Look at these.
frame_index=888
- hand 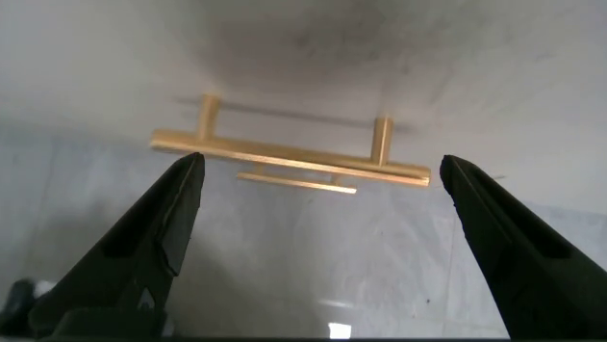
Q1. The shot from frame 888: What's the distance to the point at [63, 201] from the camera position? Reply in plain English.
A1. Roughly 57 centimetres from the viewpoint.

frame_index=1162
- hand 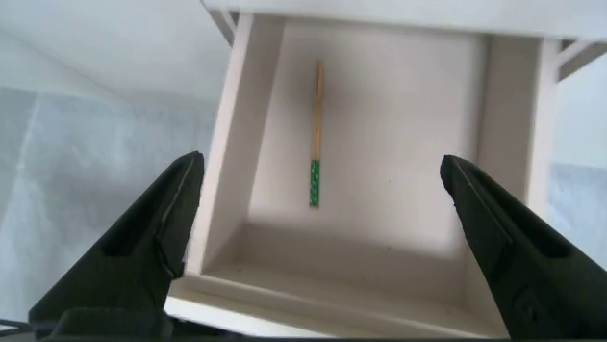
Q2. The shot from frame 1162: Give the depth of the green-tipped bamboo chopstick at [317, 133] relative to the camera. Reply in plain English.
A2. Estimated at 49 centimetres.

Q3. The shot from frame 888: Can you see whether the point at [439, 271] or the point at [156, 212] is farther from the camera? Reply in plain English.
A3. The point at [439, 271].

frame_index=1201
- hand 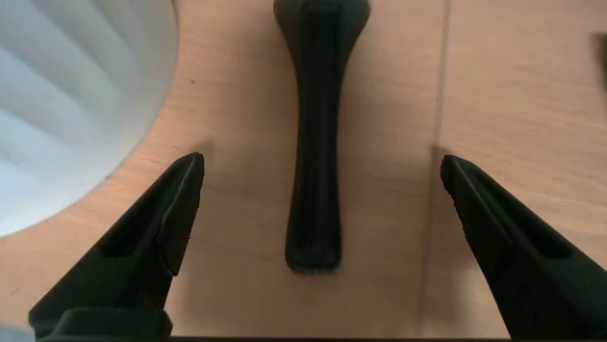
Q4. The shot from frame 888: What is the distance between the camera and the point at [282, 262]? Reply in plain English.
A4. Maybe 56 centimetres.

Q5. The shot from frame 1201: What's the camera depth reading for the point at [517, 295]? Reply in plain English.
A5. Somewhere near 8 centimetres.

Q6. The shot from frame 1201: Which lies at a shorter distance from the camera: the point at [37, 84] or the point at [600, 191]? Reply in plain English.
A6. The point at [37, 84] sits closer.

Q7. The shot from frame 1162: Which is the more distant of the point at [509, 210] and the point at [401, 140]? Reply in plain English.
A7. The point at [401, 140] is deeper.

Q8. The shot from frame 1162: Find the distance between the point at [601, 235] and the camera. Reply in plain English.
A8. Depth: 71 centimetres.

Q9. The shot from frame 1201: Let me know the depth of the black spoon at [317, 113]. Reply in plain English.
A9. 14 centimetres or so.

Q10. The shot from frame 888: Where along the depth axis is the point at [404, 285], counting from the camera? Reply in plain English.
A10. Approximately 55 centimetres.

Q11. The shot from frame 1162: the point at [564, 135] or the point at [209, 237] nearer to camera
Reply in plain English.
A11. The point at [209, 237].

